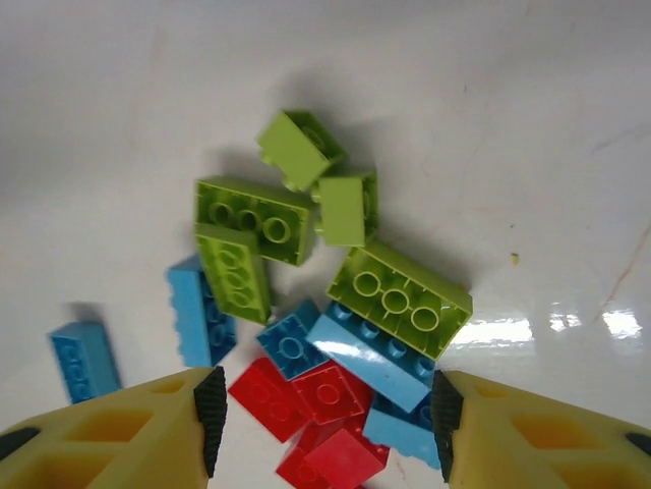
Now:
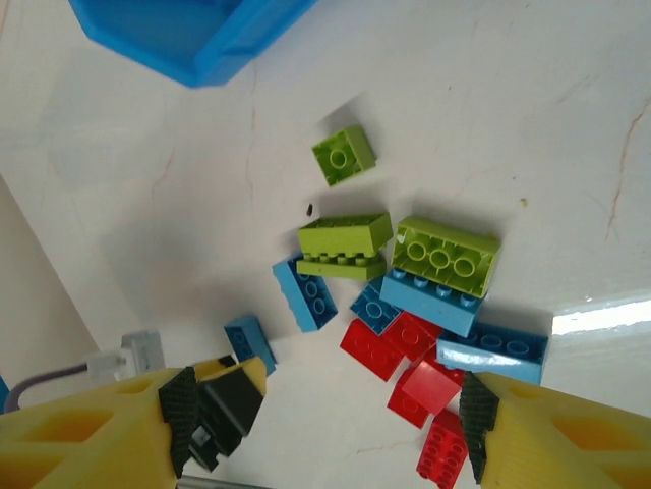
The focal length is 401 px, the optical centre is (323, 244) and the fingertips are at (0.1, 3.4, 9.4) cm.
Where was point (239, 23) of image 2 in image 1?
out of view
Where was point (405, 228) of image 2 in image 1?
[357, 250]
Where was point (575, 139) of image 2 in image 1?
[600, 198]
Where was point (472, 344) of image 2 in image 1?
[412, 421]
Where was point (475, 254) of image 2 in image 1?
[442, 305]
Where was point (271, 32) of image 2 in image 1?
out of view
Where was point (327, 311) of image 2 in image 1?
[225, 341]
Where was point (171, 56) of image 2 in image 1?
out of view
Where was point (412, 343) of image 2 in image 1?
[328, 403]
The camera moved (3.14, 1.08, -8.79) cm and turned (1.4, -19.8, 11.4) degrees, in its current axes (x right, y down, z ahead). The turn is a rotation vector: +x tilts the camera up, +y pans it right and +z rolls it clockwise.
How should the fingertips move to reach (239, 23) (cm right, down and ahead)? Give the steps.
Match in image 1: out of view, so can't triangulate
Depth: about 23.9 cm
Right of the camera: about -5.1 cm
Down from the camera: about -13.3 cm
Offset = (right, down, depth) - fingertips = (-5.1, -13.3, 23.9) - (0.1, 3.4, 9.4) = (-5.2, -16.7, 14.5) cm
Is that point where the fingertips would close? no
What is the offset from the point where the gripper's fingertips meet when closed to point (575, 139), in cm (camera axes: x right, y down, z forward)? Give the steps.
Match in image 1: (600, 198)
Lens distortion: small
With the camera's turn undone = (600, 198) rotated by (-1.4, 19.8, -11.4) degrees = (857, 99)
Parallax in x = 857 - 575 = 282 px
Pixels from centre = 857 - 323 = 534 px
Depth = (focal length * move right - pixels from centre * move ahead) / parallax = (401 * 3.14 - 534 * (-8.79)) / 282 = (1259.14 - (-4693.86)) / 282 = 5953 / 282 = 21.1 cm
Right of the camera: about 13.4 cm
Down from the camera: about -5.6 cm
Offset = (right, down, depth) - fingertips = (13.4, -5.6, 21.1) - (0.1, 3.4, 9.4) = (13.3, -9.0, 11.7) cm
Is that point where the fingertips would close? no
